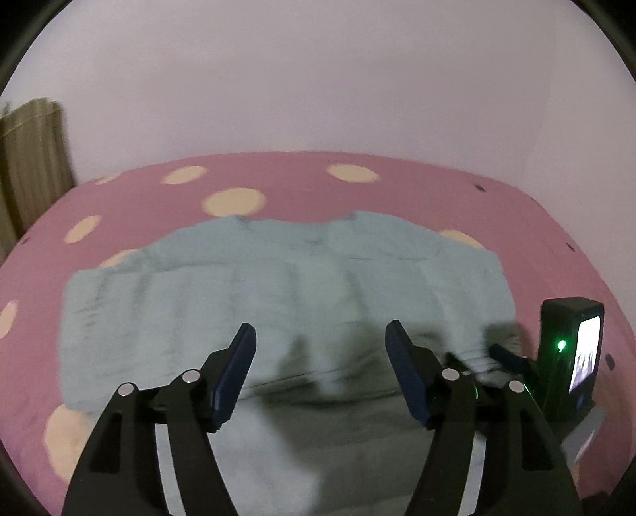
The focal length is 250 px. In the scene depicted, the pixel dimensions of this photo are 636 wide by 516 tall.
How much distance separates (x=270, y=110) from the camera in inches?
22.29

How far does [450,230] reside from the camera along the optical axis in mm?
428

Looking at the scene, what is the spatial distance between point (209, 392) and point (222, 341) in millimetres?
178

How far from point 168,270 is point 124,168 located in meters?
0.678

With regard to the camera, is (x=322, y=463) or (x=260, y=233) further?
(x=260, y=233)

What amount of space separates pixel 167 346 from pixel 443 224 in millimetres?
498

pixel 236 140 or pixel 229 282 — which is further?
pixel 236 140

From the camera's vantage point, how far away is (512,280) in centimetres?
33.6

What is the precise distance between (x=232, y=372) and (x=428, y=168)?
2.622 feet

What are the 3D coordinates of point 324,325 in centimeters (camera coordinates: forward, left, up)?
(25.4, -0.5, -6.4)

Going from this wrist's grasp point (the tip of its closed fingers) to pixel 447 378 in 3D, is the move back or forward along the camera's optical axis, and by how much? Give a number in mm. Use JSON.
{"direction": "back", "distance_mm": 65}

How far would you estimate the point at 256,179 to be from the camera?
53.0 centimetres

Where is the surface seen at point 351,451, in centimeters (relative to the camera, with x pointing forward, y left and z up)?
(15.2, -2.6, -14.8)

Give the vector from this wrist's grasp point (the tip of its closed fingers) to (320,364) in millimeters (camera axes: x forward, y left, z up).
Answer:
(86, -1, -59)

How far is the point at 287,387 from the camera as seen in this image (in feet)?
0.636

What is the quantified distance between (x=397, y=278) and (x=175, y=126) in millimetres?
733

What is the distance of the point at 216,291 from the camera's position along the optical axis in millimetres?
276

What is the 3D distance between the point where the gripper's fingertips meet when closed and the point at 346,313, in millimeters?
142

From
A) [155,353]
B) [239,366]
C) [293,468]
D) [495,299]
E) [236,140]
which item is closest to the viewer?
[239,366]

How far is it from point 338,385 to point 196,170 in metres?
0.639

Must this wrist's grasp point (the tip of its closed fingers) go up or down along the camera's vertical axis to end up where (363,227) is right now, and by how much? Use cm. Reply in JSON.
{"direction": "up", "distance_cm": 9.5}

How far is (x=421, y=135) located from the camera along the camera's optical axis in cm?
61.6

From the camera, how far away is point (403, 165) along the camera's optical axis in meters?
0.674

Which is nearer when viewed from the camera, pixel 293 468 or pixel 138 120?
pixel 293 468

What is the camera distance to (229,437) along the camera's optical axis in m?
0.155

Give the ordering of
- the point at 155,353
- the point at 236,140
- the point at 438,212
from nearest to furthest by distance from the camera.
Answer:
the point at 155,353 < the point at 438,212 < the point at 236,140

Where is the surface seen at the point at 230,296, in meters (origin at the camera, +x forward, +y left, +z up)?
(0.274, 0.105, -0.037)
